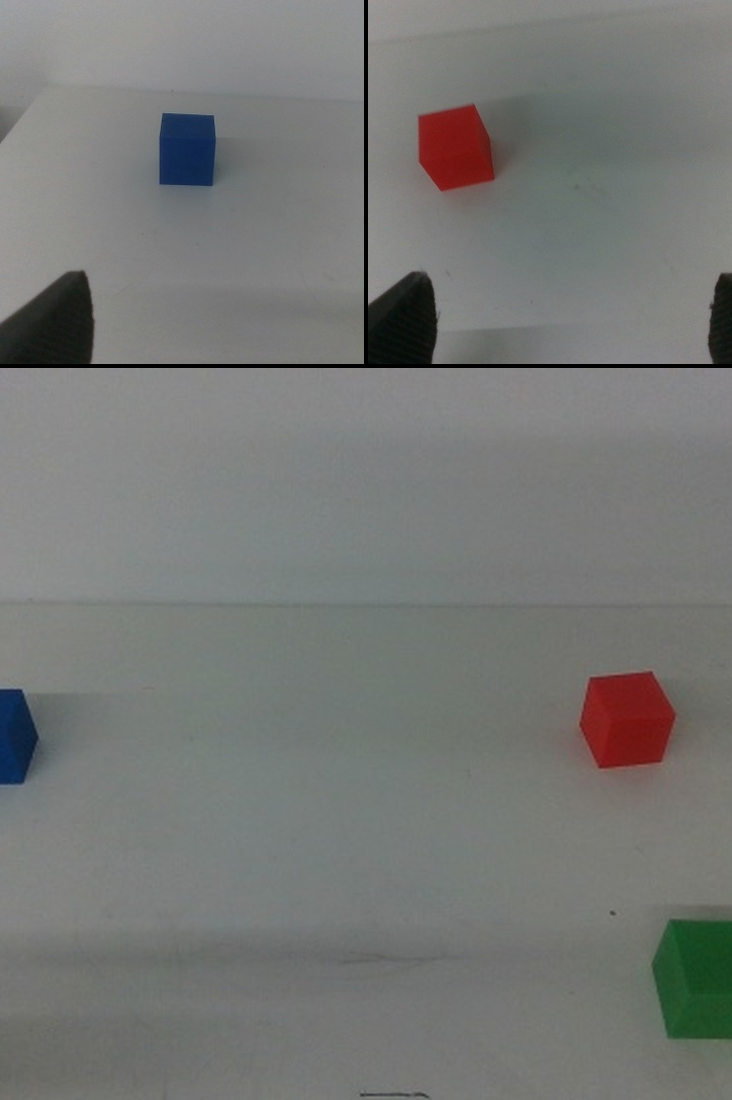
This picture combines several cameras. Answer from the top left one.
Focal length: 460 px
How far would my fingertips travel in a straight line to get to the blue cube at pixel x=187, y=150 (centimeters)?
Approx. 30.3 centimeters.
